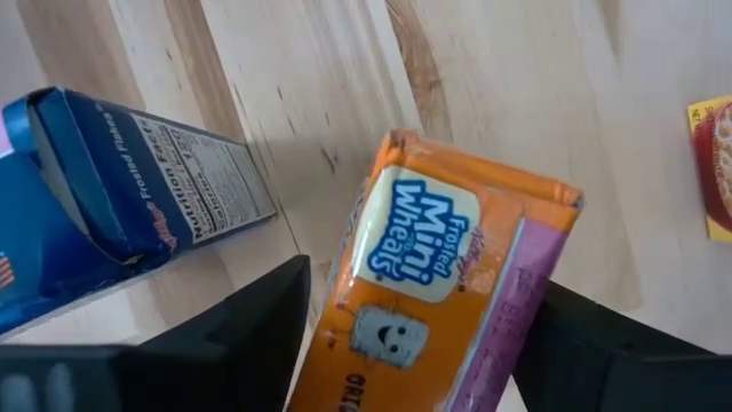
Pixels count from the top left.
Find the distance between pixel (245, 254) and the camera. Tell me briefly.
In camera coordinates, pixel (245, 254) has a depth of 19.6 cm.

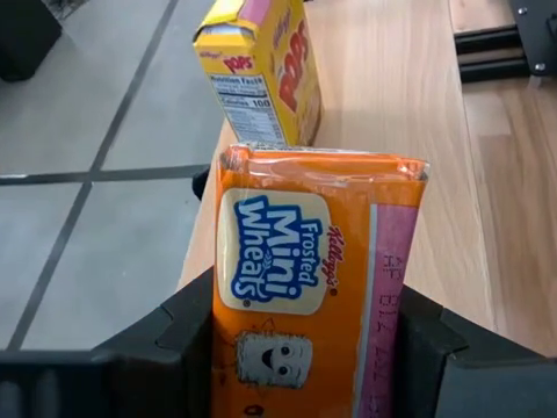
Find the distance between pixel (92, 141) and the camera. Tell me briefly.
In camera coordinates, pixel (92, 141) has a depth of 203.7 cm.

